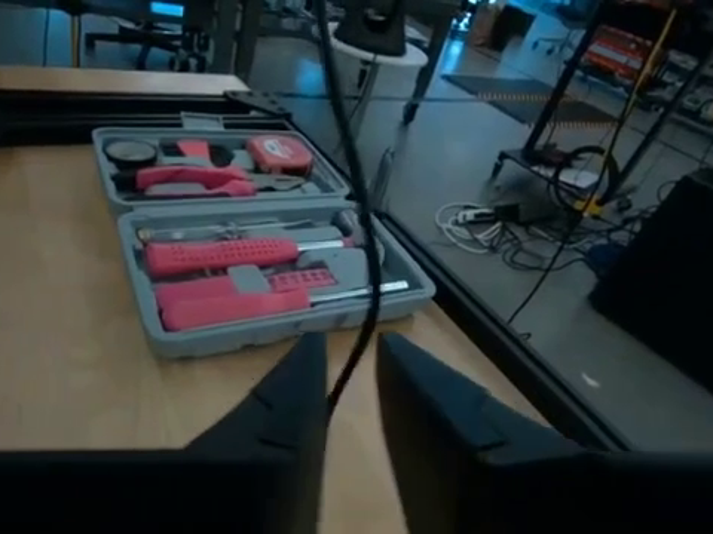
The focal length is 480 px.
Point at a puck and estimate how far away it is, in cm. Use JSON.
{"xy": [131, 155], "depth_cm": 40.0}
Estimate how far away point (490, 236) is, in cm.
209.6
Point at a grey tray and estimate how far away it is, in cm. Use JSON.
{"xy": [326, 186], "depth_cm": 43.8}
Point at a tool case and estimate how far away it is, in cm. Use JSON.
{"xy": [247, 261], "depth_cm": 33.2}
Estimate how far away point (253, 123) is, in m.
0.509
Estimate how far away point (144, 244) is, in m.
0.319
